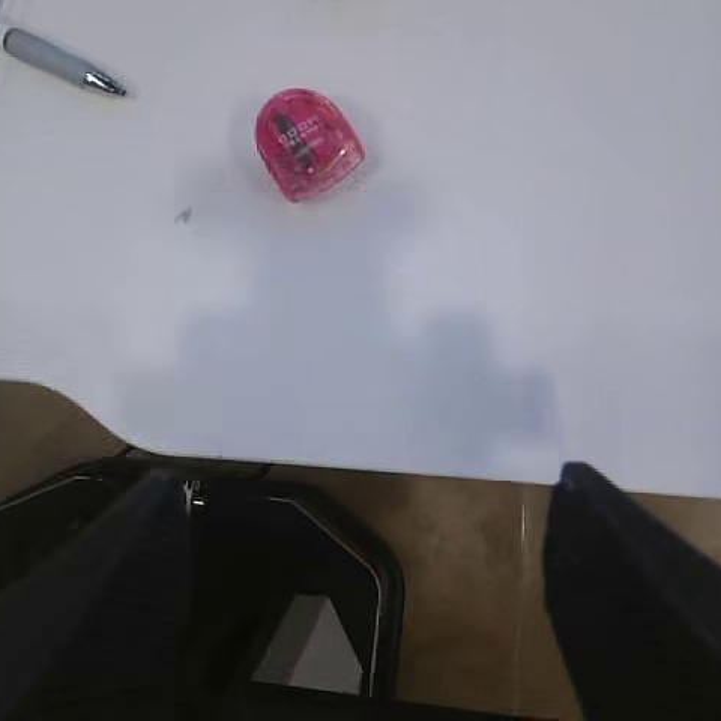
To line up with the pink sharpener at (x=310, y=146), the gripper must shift left.
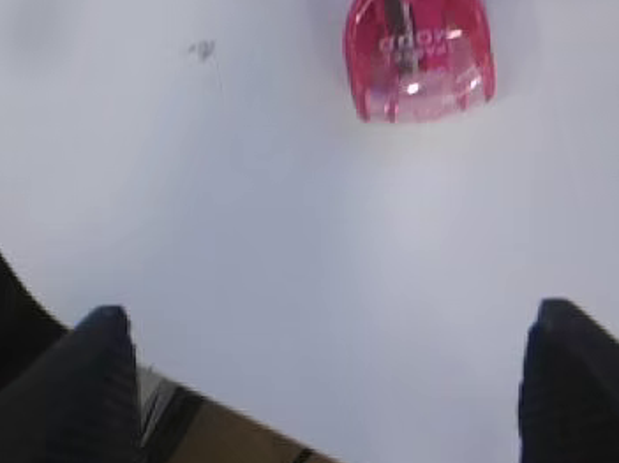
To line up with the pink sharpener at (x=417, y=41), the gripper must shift right.
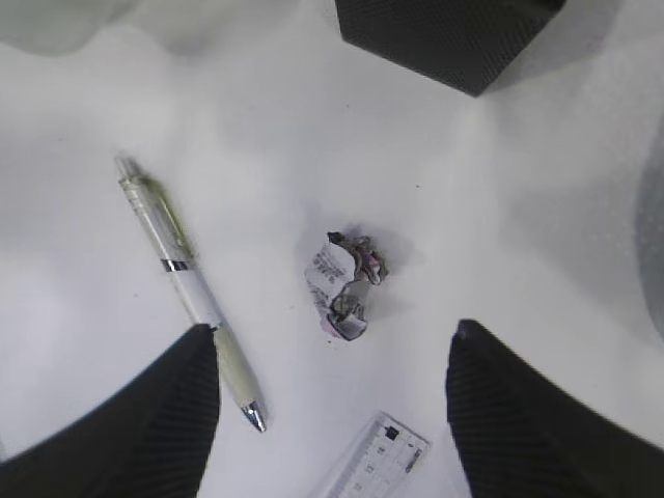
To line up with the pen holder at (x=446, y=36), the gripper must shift right.
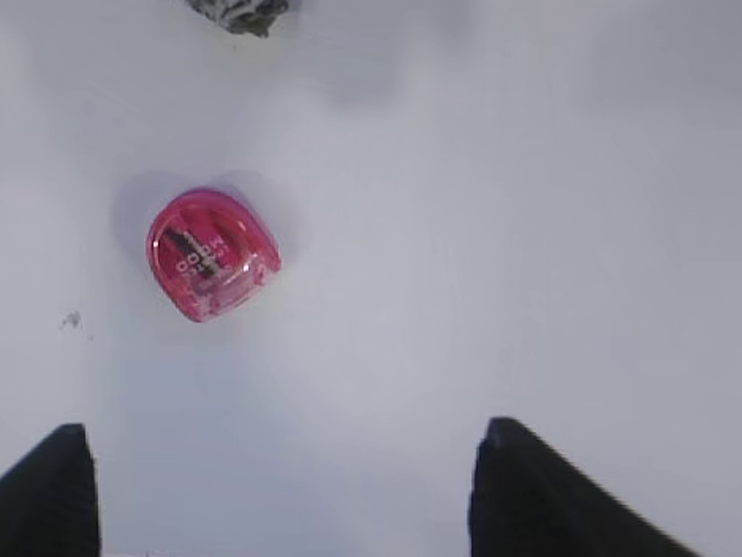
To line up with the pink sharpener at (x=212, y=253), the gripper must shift left.
